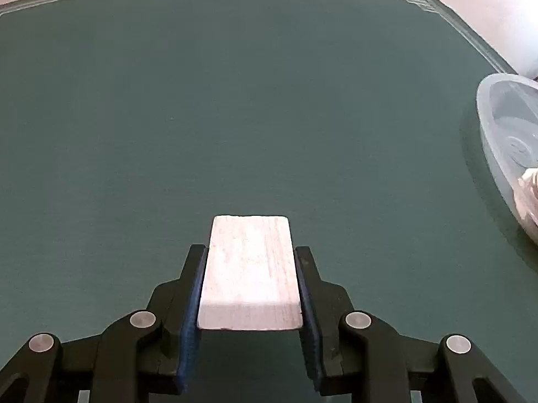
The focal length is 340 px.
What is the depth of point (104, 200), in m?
0.182
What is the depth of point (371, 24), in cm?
34.8
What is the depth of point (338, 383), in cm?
6.3
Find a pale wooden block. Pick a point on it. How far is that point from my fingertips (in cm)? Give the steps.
Where the fingertips would meet: pixel (246, 255), depth ≈ 13.1 cm
Pale wooden block: pixel (251, 289), depth ≈ 9.4 cm
Ahead = object depth − fingertip depth = 9.4 − 13.1 = -3.7 cm
Right of the fingertips ≈ 0.2 cm
Down from the fingertips ≈ 0.1 cm
Distance = √(ahead² + right² + down²) = √((-3.7)² + 0.2² + 0.1²) = 3.7 cm
